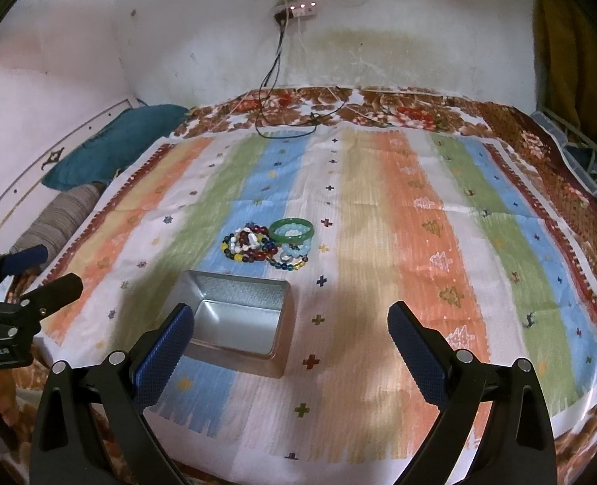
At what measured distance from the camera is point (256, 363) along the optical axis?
0.716 ft

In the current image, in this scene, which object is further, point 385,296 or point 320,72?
point 320,72

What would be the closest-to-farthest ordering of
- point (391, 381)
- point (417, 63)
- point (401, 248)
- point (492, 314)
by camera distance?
point (391, 381)
point (492, 314)
point (401, 248)
point (417, 63)

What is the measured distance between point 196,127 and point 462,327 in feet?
3.480

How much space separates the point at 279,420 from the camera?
0.199 meters

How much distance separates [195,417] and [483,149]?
3.094ft

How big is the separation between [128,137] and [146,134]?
8.1 cm

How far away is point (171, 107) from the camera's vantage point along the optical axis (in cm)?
89.4

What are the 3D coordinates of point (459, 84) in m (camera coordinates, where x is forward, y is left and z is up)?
(0.708, -0.694, 0.672)

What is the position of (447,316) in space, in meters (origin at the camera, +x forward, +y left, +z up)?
(0.266, -0.194, -0.096)

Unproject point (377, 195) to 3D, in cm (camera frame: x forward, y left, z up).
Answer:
(45.0, -15.3, 9.0)

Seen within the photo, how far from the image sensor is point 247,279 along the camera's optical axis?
27.4 centimetres

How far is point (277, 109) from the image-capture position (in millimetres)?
870

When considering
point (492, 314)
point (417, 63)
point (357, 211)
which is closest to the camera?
point (492, 314)

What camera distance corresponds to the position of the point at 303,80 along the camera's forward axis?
0.871m

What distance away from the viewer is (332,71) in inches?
32.32

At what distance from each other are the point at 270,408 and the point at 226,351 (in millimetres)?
79

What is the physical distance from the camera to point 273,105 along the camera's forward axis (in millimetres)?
897

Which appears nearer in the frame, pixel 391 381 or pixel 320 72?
pixel 391 381

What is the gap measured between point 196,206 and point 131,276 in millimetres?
206

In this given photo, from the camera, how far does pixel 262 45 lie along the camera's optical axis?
77.1 centimetres

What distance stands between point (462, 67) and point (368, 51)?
16.38 inches

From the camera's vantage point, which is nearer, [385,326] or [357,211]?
[385,326]
